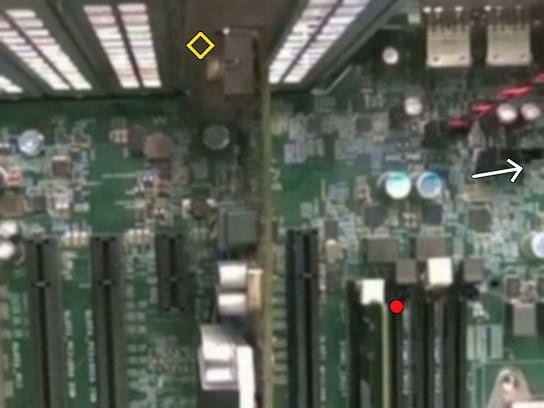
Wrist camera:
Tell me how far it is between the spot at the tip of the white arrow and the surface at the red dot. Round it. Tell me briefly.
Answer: Roughly 6cm in a straight line.
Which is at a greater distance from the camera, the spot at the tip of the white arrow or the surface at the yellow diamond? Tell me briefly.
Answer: The farther one is the spot at the tip of the white arrow.
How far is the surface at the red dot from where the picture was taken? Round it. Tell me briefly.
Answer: The depth is 22cm.
